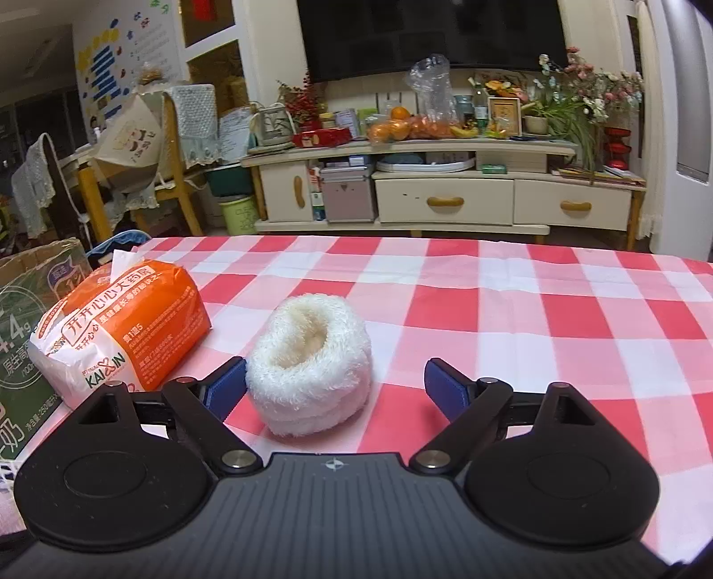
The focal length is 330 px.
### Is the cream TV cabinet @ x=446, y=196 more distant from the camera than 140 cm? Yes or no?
No.

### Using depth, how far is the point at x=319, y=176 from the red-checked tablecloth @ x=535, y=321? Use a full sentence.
The segment joining the point at x=319, y=176 and the red-checked tablecloth @ x=535, y=321 has a length of 117.0 cm.

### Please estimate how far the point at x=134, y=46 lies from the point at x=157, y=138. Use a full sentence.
Going straight from the point at x=134, y=46 to the point at x=157, y=138 covers 111.6 cm.

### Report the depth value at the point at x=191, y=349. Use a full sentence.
In this image, the depth of the point at x=191, y=349 is roughly 22.4 cm.

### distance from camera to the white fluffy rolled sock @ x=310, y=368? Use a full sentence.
Measured from the camera, the white fluffy rolled sock @ x=310, y=368 is 12.2 cm away.

